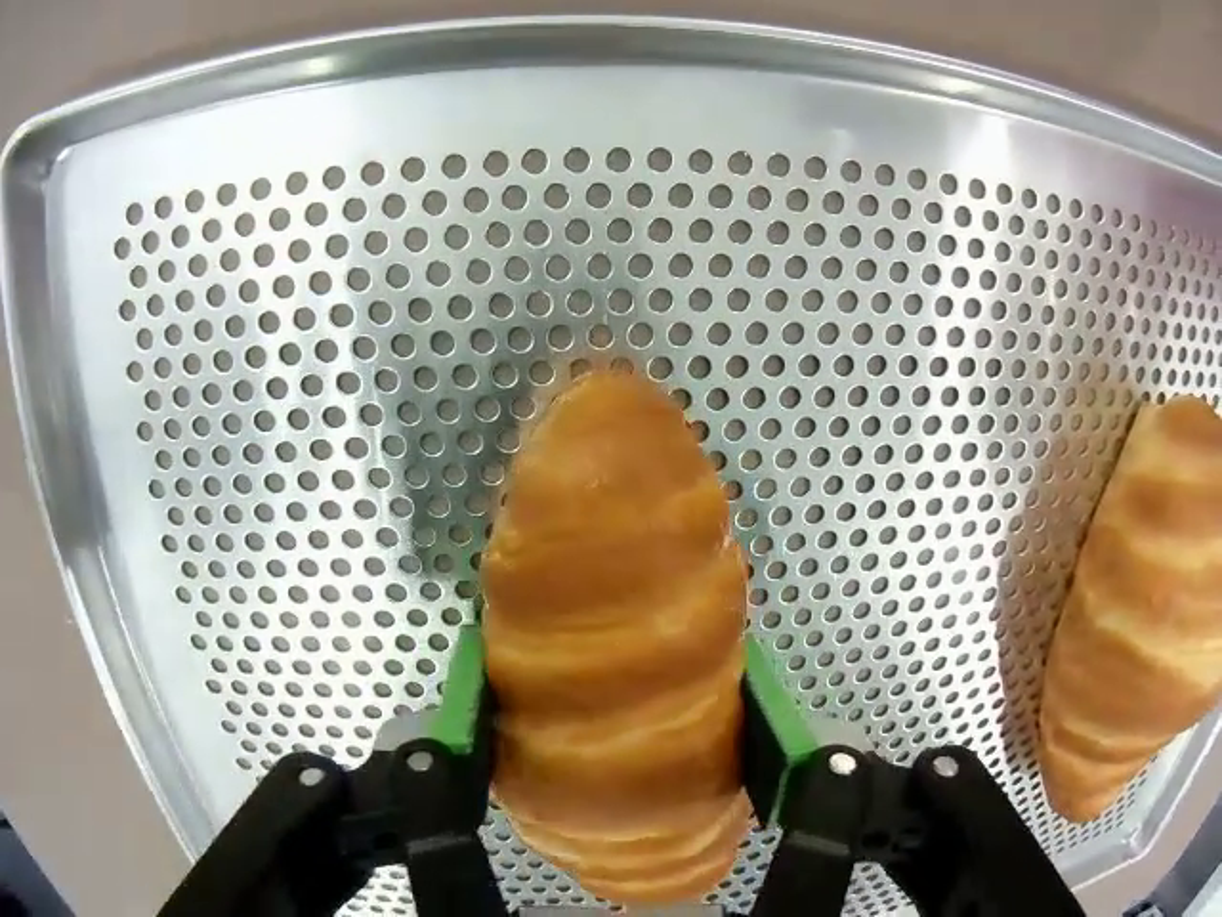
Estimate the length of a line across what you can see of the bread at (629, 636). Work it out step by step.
True size ≈ 4.5 cm
Endpoints: (486, 638), (742, 636)
Size in pixels = √((742 − 486)² + (638 − 636)²) = 256 px
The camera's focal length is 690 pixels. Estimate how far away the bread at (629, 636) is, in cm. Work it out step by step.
Distance from the camera = focal length × true size / size in pixels = 690 × 4.5 / 256 = 12.1 cm
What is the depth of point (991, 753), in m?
0.195
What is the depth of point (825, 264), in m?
0.138
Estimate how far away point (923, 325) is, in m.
0.143
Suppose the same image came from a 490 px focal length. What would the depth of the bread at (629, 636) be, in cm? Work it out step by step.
Distance from the camera = focal length × true size / size in pixels = 490 × 4.5 / 256 = 8.6 cm
